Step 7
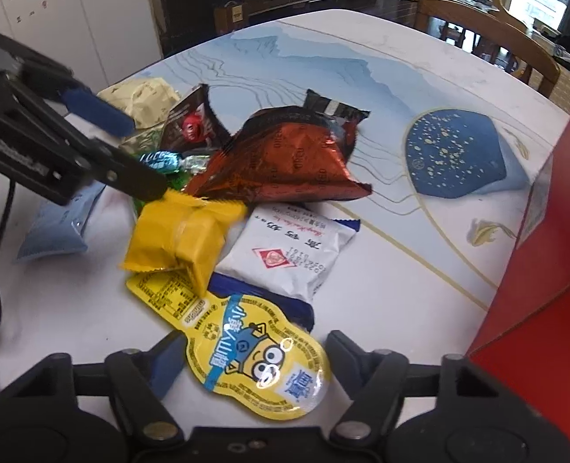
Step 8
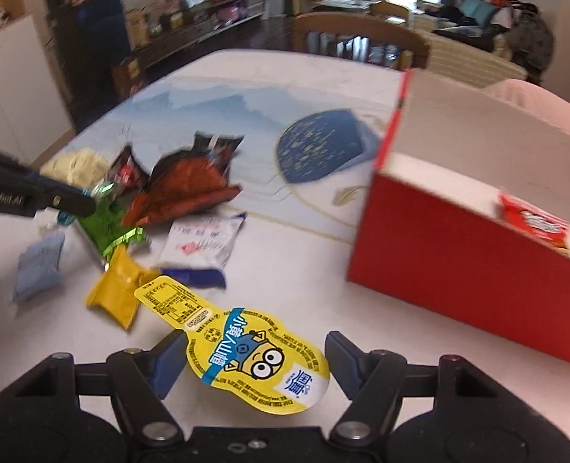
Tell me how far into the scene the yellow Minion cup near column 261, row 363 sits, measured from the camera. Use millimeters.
Around 134 millimetres
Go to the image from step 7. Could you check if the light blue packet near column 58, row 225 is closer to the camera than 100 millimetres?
No
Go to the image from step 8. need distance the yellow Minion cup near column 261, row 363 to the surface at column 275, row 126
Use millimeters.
Around 341 millimetres
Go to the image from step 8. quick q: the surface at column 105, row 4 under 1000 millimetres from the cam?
No
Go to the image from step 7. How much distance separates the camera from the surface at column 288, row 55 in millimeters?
Around 371 millimetres
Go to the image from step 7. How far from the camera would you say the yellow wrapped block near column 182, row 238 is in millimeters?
Around 158 millimetres
